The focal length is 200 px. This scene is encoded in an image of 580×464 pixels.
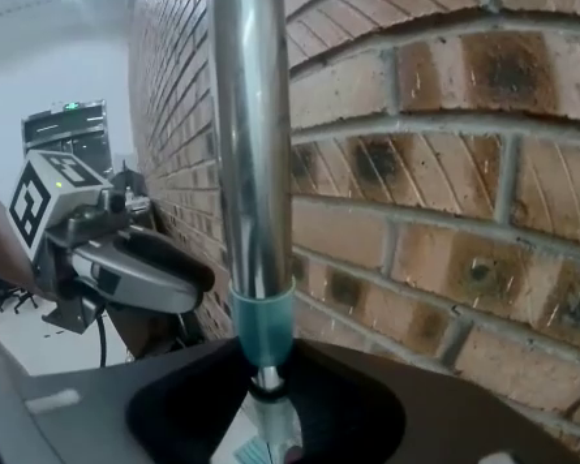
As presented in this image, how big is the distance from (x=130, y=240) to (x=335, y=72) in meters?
0.234

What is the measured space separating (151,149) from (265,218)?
137.5 cm

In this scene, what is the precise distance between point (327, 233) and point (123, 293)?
7.15 inches

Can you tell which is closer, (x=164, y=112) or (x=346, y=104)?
(x=346, y=104)

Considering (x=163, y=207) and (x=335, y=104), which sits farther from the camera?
(x=163, y=207)

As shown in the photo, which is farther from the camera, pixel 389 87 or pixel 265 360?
pixel 389 87

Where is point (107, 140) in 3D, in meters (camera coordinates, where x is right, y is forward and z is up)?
(-3.922, 3.082, 2.104)

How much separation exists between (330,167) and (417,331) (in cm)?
15.8

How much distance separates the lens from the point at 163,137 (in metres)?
0.672

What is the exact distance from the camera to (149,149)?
110.2 centimetres

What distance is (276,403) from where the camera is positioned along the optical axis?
9.0 cm

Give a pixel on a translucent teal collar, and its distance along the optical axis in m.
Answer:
(265, 318), 0.074 m

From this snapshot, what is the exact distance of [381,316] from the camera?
0.537 ft

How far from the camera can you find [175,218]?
2.618 ft

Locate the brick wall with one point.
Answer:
(480, 218)

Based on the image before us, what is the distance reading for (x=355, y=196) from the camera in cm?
16.0

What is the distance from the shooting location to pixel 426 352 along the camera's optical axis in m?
0.133

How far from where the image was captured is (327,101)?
15.3 cm

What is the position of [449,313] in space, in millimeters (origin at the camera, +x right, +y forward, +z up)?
(118, 118, -57)

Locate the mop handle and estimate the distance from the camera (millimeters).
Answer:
(252,112), 49 millimeters
